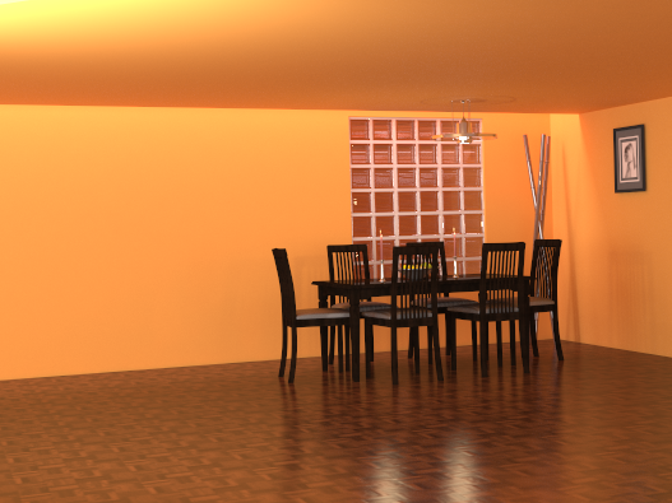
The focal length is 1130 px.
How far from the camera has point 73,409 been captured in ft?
19.9

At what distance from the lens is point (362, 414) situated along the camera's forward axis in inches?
219

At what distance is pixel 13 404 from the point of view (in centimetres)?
633

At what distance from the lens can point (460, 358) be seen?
25.2 ft

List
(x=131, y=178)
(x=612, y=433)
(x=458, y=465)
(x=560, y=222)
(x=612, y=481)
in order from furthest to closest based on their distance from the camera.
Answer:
1. (x=560, y=222)
2. (x=131, y=178)
3. (x=612, y=433)
4. (x=458, y=465)
5. (x=612, y=481)

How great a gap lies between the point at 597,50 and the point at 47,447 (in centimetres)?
304

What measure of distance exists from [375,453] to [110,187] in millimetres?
3666

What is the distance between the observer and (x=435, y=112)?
8381 millimetres

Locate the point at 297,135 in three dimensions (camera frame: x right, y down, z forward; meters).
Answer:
(-0.27, -0.82, 8.03)

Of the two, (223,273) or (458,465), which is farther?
(223,273)

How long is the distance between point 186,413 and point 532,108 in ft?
11.4

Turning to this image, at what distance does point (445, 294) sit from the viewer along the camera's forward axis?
7.83 metres

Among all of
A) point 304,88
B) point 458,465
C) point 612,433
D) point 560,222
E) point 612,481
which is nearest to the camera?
point 612,481

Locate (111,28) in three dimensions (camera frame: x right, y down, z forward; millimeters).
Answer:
(-866, -865, 4439)

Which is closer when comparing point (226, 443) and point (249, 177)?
point (226, 443)

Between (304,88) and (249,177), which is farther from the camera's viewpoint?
(249,177)

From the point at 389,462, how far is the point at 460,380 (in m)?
2.29

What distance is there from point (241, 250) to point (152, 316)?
0.75 metres

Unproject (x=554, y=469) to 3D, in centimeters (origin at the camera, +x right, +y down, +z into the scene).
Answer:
(81, 81, 416)

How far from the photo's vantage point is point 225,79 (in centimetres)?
600

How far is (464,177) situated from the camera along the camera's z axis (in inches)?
334

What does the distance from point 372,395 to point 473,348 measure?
1.54 meters

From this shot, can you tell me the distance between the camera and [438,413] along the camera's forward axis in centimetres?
550
